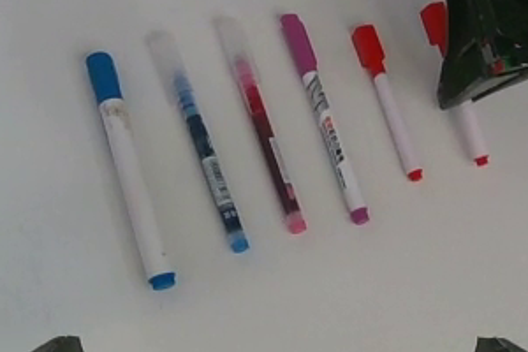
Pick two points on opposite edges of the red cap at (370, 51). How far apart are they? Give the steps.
Real size ≈ 3.3 cm
Opposite edges: (361, 27), (379, 75)
Size in pixels = √((379 - 361)² + (75 - 27)²) = 51 px
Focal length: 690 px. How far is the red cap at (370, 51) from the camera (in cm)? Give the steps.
Distance from the camera = focal length · real size / size in pixels = 690 · 3.3 / 51 = 44.6 cm
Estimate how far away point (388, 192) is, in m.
0.42
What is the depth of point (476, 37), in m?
0.35
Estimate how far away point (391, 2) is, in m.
0.45
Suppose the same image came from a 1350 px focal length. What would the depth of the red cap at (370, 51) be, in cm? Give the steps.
Distance from the camera = focal length · real size / size in pixels = 1350 · 3.3 / 51 = 87.4 cm
